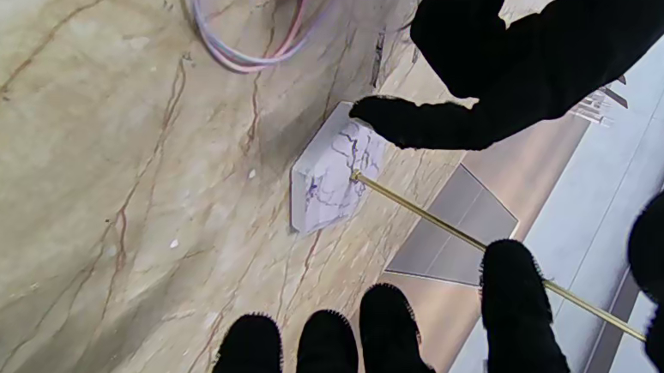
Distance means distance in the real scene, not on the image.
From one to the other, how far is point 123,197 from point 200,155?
0.036m

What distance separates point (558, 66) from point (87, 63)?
0.546 ft

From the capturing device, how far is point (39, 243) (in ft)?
0.574

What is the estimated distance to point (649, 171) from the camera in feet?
2.280

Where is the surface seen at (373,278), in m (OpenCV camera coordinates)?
(0.052, 0.110, 0.561)

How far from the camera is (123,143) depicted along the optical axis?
18.1cm

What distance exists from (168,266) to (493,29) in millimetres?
184

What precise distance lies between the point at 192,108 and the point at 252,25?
0.138 ft

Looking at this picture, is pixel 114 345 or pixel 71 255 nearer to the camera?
pixel 71 255

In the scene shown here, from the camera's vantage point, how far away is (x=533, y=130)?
0.733 m

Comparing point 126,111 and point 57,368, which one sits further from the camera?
point 57,368

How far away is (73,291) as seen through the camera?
0.645 ft

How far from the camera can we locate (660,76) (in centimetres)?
81.6

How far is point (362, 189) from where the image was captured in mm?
347

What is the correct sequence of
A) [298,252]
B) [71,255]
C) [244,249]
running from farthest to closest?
1. [298,252]
2. [244,249]
3. [71,255]

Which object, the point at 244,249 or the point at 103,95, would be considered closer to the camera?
the point at 103,95

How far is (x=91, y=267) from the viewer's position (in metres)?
0.197

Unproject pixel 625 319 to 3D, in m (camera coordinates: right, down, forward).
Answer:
(0.397, 0.181, 0.573)

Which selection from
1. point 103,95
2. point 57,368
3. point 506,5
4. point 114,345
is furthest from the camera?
point 506,5

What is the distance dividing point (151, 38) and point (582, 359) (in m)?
0.608

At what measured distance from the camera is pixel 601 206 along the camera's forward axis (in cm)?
66.3

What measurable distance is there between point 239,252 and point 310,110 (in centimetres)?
9.2

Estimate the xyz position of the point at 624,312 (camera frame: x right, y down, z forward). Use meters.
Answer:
(0.398, 0.172, 0.578)
